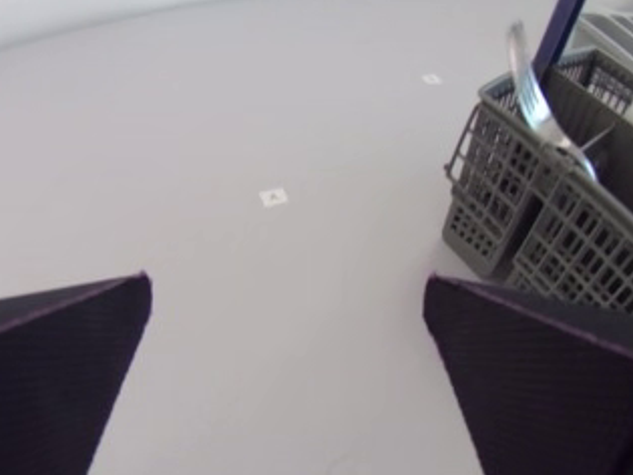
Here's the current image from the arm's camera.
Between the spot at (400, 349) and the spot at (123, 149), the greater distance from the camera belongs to the spot at (123, 149).
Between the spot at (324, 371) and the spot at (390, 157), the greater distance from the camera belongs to the spot at (390, 157).
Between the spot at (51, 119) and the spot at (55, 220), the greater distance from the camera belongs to the spot at (51, 119).
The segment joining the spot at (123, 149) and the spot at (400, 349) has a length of 267 millimeters.
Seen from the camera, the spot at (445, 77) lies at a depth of 450 millimeters.
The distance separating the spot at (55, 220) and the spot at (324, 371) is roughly 221 millimeters.
